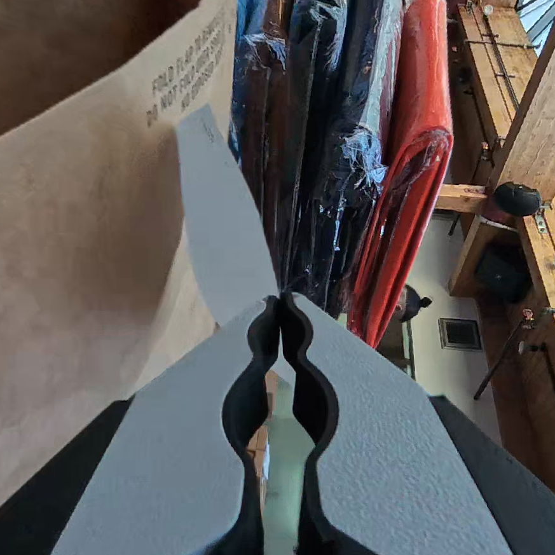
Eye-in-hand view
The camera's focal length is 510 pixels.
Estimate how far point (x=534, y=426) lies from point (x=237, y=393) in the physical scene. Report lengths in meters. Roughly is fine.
5.25
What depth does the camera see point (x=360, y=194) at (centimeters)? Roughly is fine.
48
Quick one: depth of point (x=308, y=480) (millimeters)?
76
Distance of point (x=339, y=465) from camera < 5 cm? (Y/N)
N.
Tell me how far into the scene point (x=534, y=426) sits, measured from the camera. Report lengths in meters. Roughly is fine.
4.55
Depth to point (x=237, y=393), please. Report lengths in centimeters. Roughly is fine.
10
